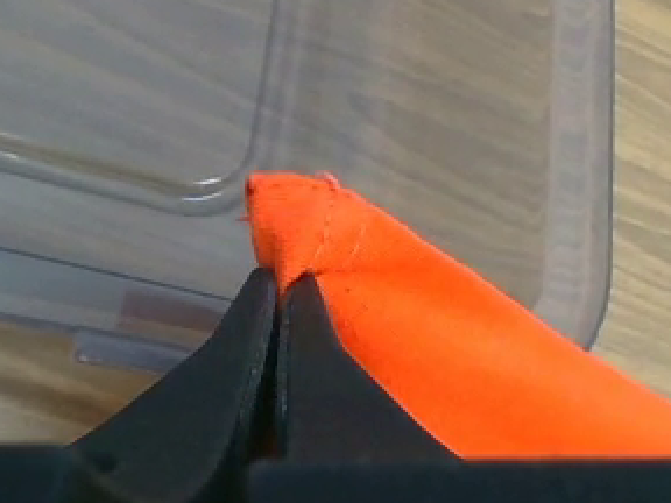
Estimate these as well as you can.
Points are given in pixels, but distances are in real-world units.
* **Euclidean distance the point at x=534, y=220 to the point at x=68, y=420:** 18 centimeters.
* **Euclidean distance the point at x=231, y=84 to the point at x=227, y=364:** 20 centimeters.
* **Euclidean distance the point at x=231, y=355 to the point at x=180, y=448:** 3 centimeters.
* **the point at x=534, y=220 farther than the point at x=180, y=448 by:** 25 centimeters.
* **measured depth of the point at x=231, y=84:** 29 centimeters.
